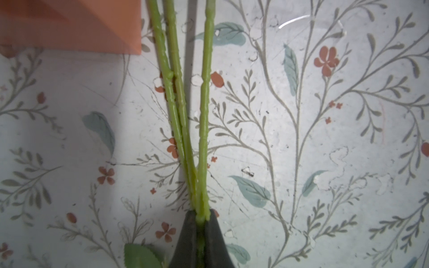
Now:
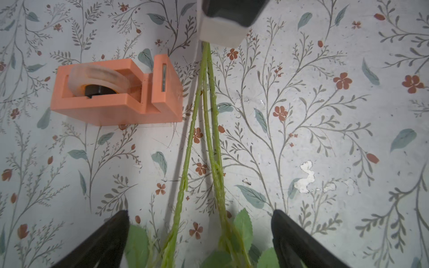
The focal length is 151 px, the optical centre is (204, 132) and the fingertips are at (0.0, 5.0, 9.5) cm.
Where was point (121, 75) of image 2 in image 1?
out of view
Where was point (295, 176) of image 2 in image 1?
[318, 168]
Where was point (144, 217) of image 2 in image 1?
[81, 215]
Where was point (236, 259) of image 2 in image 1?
out of view
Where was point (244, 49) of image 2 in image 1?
out of view
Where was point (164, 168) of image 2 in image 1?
[109, 142]
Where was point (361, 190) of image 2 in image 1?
[394, 189]
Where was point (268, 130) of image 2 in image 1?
[299, 91]
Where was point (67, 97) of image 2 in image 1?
out of view
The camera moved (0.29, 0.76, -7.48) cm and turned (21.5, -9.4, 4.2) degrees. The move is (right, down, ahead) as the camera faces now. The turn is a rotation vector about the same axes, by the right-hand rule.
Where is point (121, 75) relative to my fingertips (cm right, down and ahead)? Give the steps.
Same point in image 1: out of view, so can't triangulate
Depth ≈ 12.7 cm
Right of the camera ≈ -7.0 cm
Down from the camera ≈ -4.5 cm
From the fingertips = (right, down, depth) − fingertips = (-7.0, -4.5, 12.7) − (0.0, 5.0, 9.5) = (-7.0, -9.5, 3.2) cm
Would closing now pinch that exact spot? no
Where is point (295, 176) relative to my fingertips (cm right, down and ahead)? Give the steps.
Same point in image 1: (318, 168)
Lens distortion: small
With the camera's turn undone = (318, 168) rotated by (-21.5, 9.4, -4.2) degrees = (398, 238)
Shift in x = 398 − 295 = 103 px
Pixels from centre = 398 − 204 = 194 px
Depth = (focal length × move right − pixels from centre × move ahead) / shift = (151 × 0.29 − 194 × (-7.48)) / 103 = (43.79 − (-1451.12)) / 103 = 1494.91 / 103 = 14.5 cm
Right of the camera ≈ 8.8 cm
Down from the camera ≈ 4.0 cm
From the fingertips = (right, down, depth) − fingertips = (8.8, 4.0, 14.5) − (0.0, 5.0, 9.5) = (8.8, -1.0, 5.0) cm
Would closing now pinch that exact spot? no
